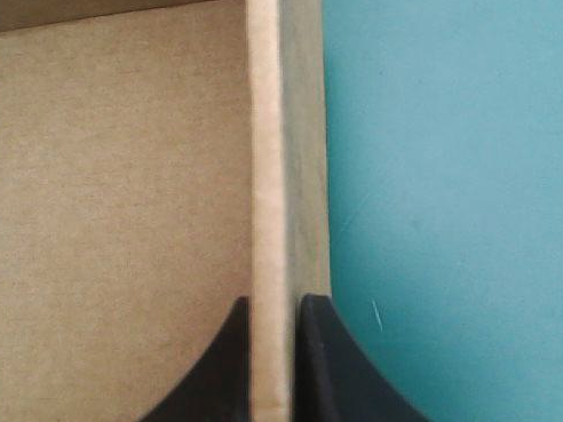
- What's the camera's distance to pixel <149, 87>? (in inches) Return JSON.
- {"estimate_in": 6.8}
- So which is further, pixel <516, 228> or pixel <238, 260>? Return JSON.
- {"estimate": "pixel <516, 228>"}
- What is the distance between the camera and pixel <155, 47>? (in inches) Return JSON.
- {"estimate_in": 6.9}
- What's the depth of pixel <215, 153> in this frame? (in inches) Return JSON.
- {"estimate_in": 6.6}
